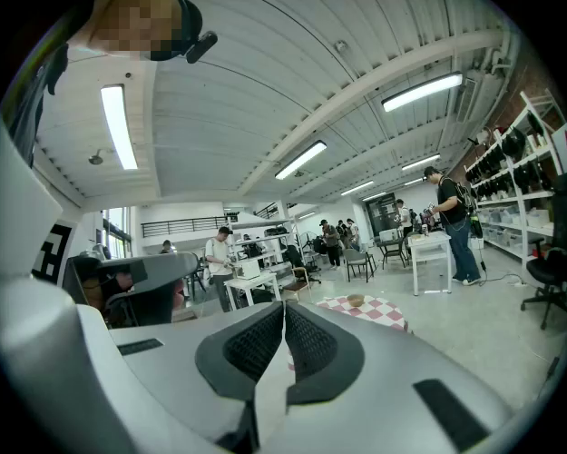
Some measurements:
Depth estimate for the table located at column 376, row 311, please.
594 mm
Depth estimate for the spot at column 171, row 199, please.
2476 mm
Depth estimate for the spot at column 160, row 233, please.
5067 mm
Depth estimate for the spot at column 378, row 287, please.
2133 mm
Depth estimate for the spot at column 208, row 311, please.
2393 mm
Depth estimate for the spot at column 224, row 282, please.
2201 mm
